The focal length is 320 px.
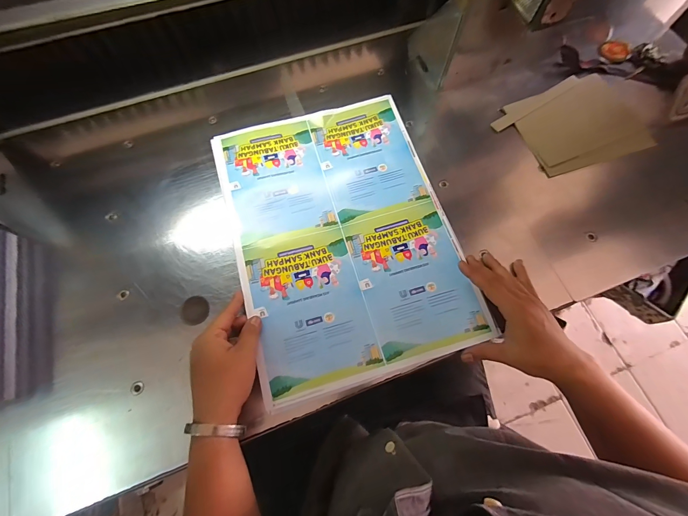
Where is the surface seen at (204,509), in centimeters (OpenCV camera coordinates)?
(-13.5, 24.4, 30.8)

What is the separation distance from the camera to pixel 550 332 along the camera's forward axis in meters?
0.389

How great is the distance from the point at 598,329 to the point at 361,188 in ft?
3.946

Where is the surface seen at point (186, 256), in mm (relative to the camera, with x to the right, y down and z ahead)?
(-238, -2, 479)

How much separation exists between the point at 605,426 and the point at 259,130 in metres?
0.631

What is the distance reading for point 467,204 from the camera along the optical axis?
1149 mm

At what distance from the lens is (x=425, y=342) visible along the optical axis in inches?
17.15

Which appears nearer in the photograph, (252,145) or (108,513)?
(252,145)

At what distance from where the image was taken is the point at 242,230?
0.485 metres

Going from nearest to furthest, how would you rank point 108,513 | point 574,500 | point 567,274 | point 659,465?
point 574,500 < point 659,465 < point 108,513 < point 567,274

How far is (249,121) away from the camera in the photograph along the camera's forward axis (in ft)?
1.825

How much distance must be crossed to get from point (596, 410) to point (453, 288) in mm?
206

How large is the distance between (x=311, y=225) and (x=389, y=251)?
128 millimetres

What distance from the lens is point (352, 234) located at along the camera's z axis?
495mm

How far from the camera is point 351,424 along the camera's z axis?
492 millimetres

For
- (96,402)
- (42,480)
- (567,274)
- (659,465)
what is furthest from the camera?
(567,274)

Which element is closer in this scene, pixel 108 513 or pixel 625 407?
pixel 625 407

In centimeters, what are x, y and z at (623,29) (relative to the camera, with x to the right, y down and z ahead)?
(58.5, -48.0, 66.5)

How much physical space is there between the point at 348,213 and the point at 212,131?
0.914ft

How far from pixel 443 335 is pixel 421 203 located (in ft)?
0.677

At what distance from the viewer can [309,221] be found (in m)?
0.500

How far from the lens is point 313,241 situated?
48.8 cm

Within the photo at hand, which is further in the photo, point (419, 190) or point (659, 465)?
point (419, 190)
